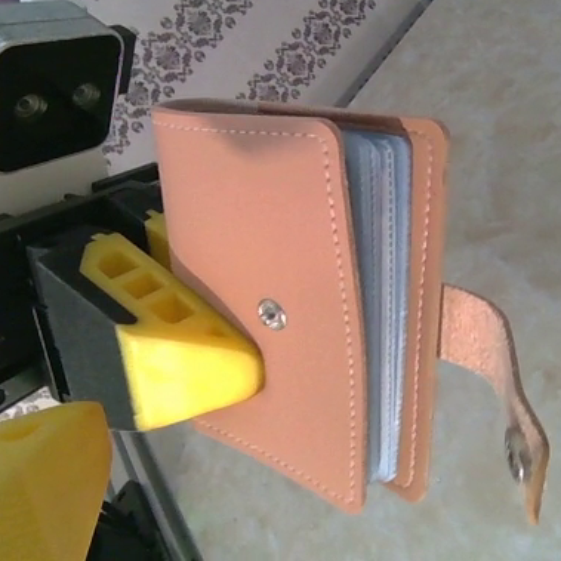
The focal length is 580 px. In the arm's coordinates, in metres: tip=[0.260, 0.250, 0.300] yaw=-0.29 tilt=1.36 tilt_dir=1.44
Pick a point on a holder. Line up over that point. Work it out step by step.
Holder: at (267, 295)
Going straight down, the gripper lands: below the image
Gap right in the image ≈ -0.030 m
Gap up in the image ≈ 0.052 m
Image right, in the arm's axes = (cos(yaw), sin(yaw)) = (cos(-0.29), sin(-0.29)) = (0.958, -0.286)
Image up, in the arm's axes = (-sin(yaw), cos(yaw)) = (0.286, 0.958)
Move = gap right * image right + gap up * image up = -0.030 * (0.958, -0.286) + 0.052 * (0.286, 0.958) = (-0.014, 0.058) m
Goal = tip + move = (0.260, 0.250) + (-0.014, 0.058) = (0.246, 0.308) m
Distance to move = sqrt((-0.014)^2 + 0.058^2) = 0.060 m
Lined up already (within 0.02 m)? 0.060 >= 0.02, so no
